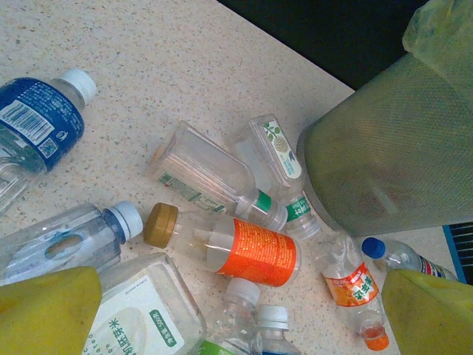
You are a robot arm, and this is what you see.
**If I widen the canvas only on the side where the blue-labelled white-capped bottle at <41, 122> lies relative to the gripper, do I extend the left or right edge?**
left

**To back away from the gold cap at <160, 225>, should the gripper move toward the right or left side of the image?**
right

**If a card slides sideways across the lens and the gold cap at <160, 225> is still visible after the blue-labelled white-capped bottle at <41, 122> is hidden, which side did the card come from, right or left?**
left

